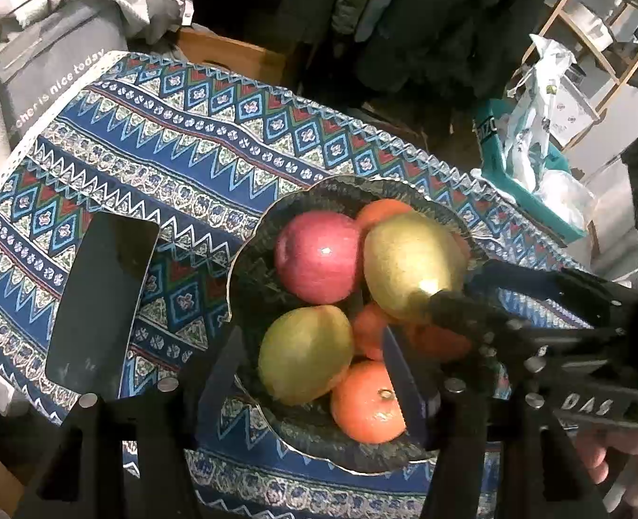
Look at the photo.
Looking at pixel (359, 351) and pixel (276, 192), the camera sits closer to pixel (359, 351).
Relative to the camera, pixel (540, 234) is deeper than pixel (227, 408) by 16.2 centimeters.
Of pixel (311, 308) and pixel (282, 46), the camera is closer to pixel (311, 308).
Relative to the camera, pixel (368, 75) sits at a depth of 42.3 centimeters.
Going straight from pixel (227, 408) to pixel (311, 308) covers 10.0 centimeters.
